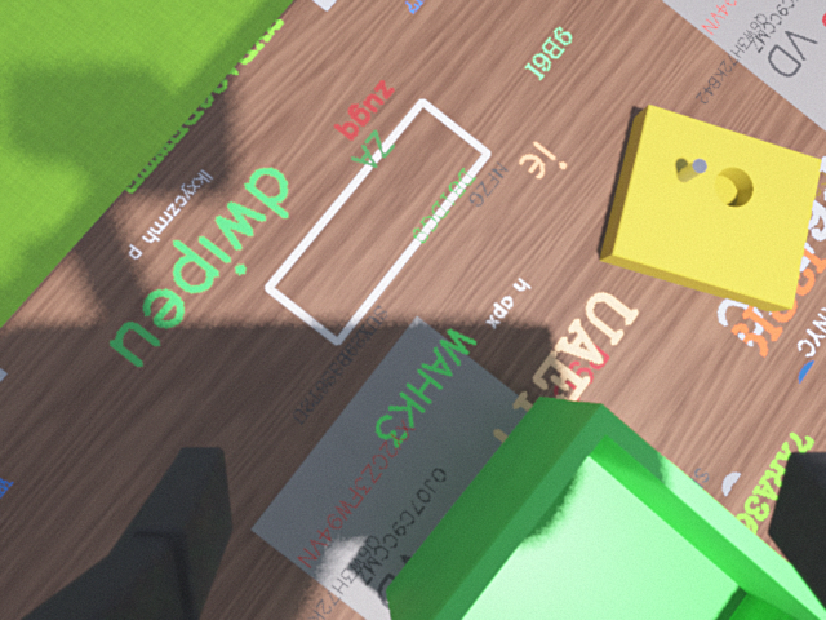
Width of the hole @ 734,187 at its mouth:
0.6 in
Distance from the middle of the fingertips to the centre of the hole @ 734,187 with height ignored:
6.0 in
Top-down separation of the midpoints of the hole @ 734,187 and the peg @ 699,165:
0.8 in
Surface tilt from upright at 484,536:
0 deg
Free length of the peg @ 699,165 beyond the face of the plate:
0.5 in
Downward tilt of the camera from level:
82 deg
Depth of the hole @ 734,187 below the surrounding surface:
0.4 in
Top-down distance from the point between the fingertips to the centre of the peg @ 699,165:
5.5 in
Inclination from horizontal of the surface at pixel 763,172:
0 deg
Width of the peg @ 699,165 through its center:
0.2 in
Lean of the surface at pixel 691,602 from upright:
90 deg
